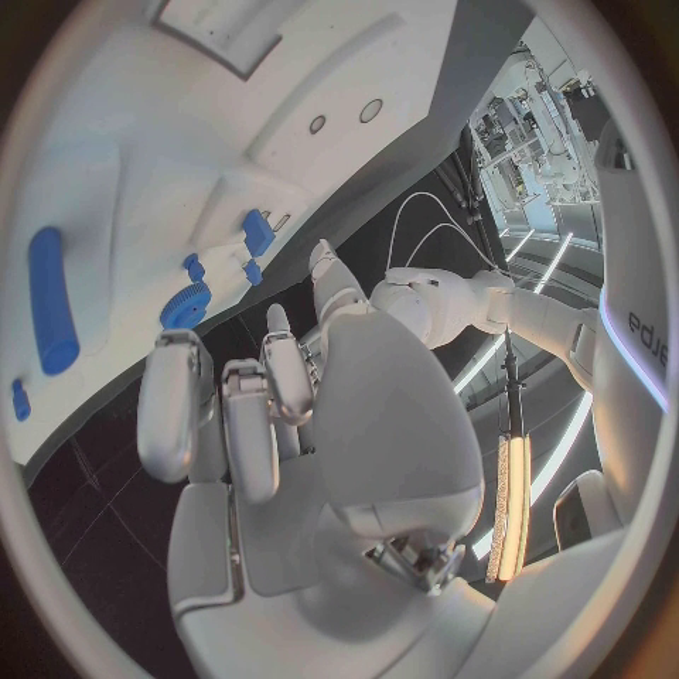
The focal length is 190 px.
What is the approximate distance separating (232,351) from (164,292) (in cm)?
76.0

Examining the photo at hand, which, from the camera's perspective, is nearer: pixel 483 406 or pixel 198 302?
pixel 198 302

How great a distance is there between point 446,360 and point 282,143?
54.16 inches

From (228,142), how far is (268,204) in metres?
0.08

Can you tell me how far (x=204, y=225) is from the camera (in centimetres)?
11.2

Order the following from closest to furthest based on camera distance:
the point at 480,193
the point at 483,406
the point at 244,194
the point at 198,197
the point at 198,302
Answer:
the point at 198,197 → the point at 244,194 → the point at 198,302 → the point at 480,193 → the point at 483,406

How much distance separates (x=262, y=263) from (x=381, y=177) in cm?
24.4

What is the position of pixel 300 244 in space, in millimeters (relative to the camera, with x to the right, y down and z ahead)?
(-63, -149, 354)

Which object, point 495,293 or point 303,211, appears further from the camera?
point 495,293

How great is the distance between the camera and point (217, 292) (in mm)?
240

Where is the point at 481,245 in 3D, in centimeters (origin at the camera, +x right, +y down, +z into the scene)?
(54.9, -27.6, 54.7)

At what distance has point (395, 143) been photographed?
0.632ft

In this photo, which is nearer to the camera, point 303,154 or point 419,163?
point 303,154

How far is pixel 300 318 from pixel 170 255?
960 mm

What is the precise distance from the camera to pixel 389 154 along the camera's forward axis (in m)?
0.22

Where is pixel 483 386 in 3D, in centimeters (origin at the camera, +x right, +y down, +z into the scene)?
(277.1, 71.2, 283.9)

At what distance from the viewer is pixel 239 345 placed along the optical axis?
2.820ft

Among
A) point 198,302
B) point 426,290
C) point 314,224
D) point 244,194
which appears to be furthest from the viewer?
point 314,224

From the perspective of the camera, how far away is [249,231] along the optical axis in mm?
143

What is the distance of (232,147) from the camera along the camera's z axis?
8.0cm

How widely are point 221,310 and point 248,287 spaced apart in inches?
2.45

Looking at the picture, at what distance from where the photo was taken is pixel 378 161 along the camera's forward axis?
22.3cm

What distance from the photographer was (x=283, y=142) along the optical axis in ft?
0.32
